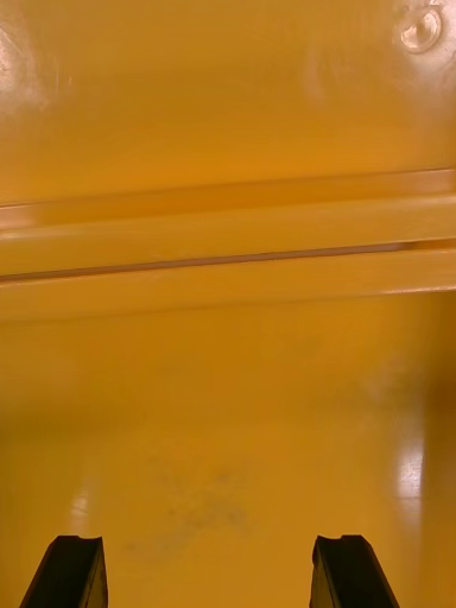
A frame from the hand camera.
**Question:** What is the Euclidean distance between the surface at x=290, y=12 and the yellow bin at x=222, y=419? Answer in centimetres.
**Answer:** around 18.9 cm

**Question:** Distance of the yellow bin at x=222, y=419 from the lens? Answer in centimetres.
**Answer:** around 24.6 cm

**Question:** I want to know how far the surface at x=290, y=12 is from the camera. Answer in centimetres.
**Answer:** around 19.4 cm

**Question:** camera distance: the surface at x=430, y=344 less than the surface at x=165, y=127?
**Answer:** nope

**Question:** Looking at this photo, what's the depth of the surface at x=131, y=264? Answer in centimetres.
**Answer:** around 15.6 cm

